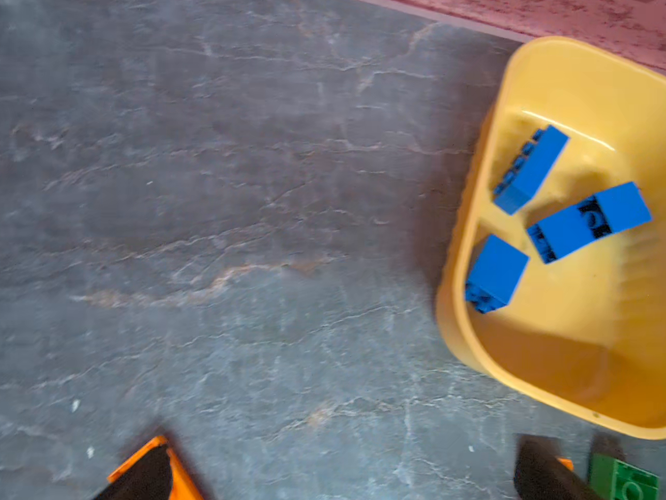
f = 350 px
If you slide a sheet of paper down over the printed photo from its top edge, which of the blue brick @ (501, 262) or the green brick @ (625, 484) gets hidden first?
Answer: the blue brick
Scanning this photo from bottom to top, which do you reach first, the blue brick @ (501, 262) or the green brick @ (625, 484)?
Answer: the green brick
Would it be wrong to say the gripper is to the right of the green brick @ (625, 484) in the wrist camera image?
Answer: yes
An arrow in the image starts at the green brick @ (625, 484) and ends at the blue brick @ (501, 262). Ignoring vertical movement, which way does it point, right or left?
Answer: left
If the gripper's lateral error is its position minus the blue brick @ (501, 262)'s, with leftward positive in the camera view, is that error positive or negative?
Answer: positive
